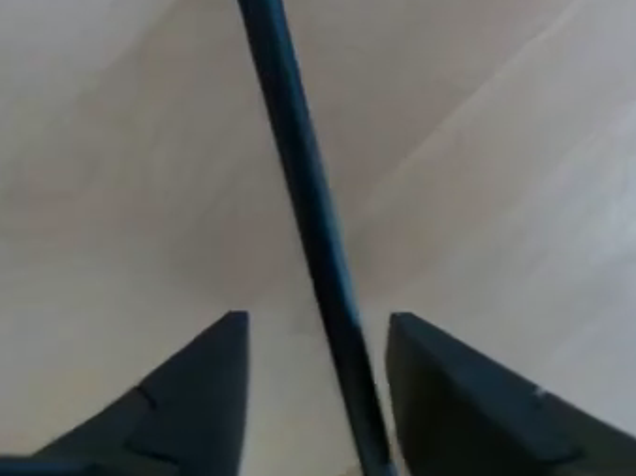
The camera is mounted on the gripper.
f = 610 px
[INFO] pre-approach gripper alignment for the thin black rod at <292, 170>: left: 0.5 cm / up: 3.0 cm
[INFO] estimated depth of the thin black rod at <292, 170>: 10.4 cm
